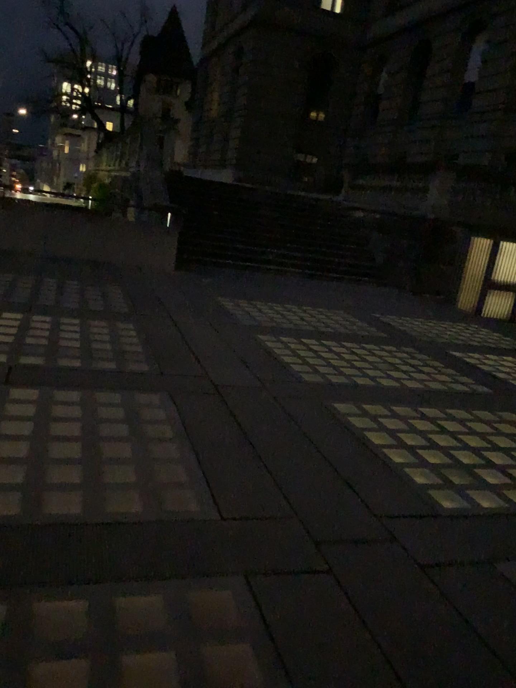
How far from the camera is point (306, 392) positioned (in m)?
4.59

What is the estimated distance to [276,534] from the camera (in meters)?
2.60

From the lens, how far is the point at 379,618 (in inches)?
86.0

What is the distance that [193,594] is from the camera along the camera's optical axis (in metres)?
2.12

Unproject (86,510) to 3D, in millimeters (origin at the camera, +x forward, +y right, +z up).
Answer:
(2570, -773, -787)

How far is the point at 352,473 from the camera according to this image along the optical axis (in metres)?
3.35

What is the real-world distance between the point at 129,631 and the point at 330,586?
2.74 ft

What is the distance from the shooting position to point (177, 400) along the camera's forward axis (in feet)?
13.1

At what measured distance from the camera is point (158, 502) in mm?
2707

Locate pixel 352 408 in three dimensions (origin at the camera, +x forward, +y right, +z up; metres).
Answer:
(4.41, 0.74, -0.56)

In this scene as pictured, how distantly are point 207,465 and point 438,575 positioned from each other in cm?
130

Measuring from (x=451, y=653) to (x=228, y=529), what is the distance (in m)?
1.02

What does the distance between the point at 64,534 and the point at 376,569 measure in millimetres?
1332

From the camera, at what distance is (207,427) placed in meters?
3.64

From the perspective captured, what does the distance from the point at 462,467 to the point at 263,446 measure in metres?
1.32

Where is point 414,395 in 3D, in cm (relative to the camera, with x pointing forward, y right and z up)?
(497, 137, -51)

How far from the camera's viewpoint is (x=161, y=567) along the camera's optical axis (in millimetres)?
2252
